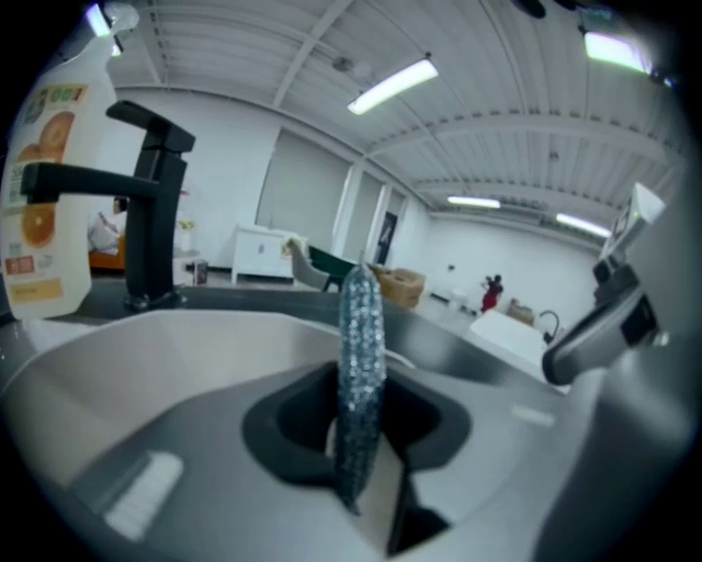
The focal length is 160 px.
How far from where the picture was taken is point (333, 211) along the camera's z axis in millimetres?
3174

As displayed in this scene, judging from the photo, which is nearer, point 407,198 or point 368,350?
point 368,350

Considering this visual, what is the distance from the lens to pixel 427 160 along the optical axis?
266.2 cm

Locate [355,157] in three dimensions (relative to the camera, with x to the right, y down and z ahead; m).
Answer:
(0.061, -2.535, 2.901)

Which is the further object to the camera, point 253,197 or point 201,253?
point 253,197

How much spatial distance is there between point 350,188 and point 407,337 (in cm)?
349.8

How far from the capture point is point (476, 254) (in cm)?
386.0

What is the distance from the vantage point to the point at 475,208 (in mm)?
3634

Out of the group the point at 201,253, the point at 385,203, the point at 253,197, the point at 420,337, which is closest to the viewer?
the point at 420,337

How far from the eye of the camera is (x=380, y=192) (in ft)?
11.84

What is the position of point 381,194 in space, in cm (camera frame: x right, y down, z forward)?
(67.3, -207.3, 364.0)

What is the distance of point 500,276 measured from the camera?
3201 mm

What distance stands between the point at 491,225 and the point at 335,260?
4303 mm

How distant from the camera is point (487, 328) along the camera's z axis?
1.02 m

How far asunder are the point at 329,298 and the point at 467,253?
503.6 centimetres

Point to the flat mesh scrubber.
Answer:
[360, 362]

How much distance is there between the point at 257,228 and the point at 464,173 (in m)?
3.93

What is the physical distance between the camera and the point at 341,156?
2778mm
